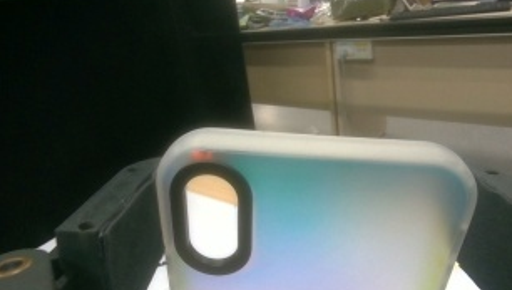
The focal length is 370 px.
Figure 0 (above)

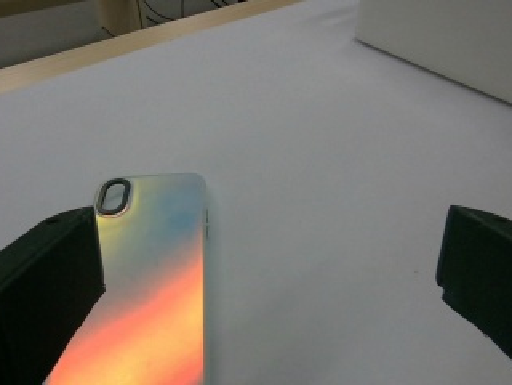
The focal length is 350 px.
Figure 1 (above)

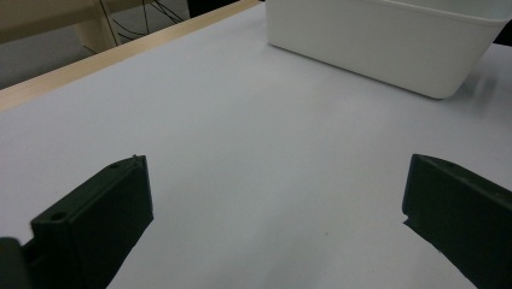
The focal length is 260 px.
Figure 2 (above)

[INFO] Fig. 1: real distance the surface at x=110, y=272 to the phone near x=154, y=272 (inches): 1.0
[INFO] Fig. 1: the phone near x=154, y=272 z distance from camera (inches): 7.6
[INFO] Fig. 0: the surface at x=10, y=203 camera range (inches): 44.8
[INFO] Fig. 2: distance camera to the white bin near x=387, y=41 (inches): 11.8
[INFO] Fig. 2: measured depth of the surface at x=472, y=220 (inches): 2.8
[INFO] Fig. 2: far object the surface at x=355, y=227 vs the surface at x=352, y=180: surface at x=352, y=180
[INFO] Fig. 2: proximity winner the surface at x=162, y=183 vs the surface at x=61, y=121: surface at x=162, y=183
